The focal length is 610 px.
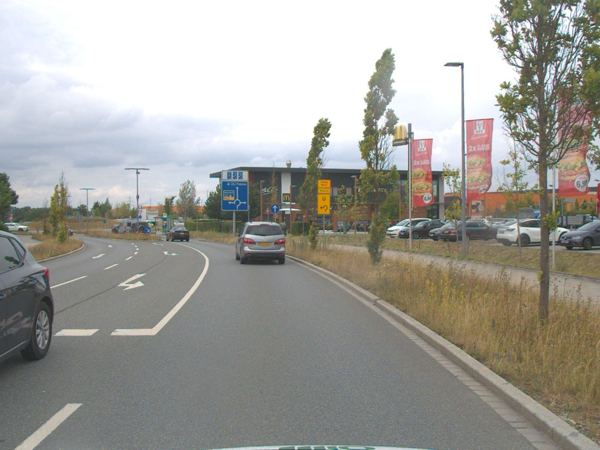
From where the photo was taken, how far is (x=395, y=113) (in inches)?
742

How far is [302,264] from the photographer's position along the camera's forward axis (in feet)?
75.6

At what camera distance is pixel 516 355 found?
21.5 ft

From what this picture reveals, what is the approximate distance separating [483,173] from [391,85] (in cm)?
1327

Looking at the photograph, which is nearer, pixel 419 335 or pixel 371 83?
pixel 419 335

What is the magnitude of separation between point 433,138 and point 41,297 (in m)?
33.2

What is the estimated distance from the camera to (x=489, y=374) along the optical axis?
19.3ft

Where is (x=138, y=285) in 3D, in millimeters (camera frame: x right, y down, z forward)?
(-3944, 1406, 14815)

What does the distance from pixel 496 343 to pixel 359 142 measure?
12431 millimetres

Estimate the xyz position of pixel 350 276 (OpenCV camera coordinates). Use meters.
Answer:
(1.35, 1.32, 16.17)

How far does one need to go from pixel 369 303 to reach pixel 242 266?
1121 cm

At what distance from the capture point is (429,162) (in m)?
37.2

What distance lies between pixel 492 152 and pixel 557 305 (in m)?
23.1

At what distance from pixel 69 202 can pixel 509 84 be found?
42.4 meters

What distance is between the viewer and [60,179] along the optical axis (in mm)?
45582

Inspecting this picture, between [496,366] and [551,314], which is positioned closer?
[496,366]

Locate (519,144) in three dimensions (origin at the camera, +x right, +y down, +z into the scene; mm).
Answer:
(2954, -1034, 8178)

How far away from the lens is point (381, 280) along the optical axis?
13249 mm

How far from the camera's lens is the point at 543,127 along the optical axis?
309 inches

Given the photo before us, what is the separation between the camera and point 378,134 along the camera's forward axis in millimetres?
18882

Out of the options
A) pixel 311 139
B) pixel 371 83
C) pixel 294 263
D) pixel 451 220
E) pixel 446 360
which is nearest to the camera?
pixel 446 360

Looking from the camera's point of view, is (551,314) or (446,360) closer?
(446,360)

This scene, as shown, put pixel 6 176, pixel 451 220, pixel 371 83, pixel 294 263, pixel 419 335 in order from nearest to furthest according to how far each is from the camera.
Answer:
1. pixel 419 335
2. pixel 371 83
3. pixel 294 263
4. pixel 451 220
5. pixel 6 176
